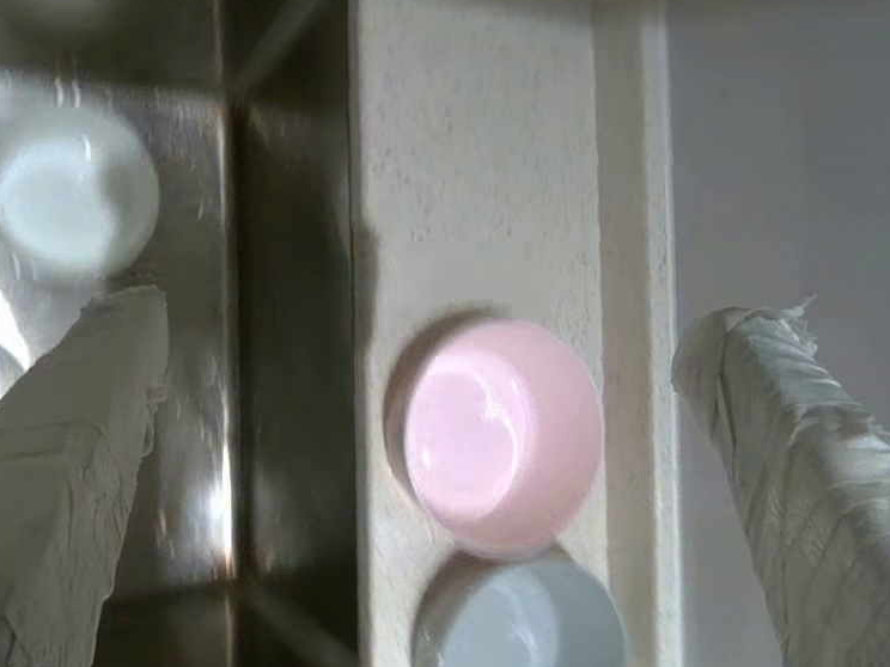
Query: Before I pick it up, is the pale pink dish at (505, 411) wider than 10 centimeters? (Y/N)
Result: Y.
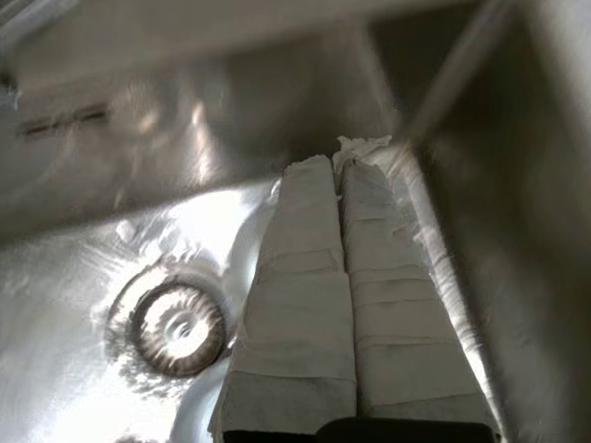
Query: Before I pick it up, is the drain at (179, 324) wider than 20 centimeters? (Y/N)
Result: N.
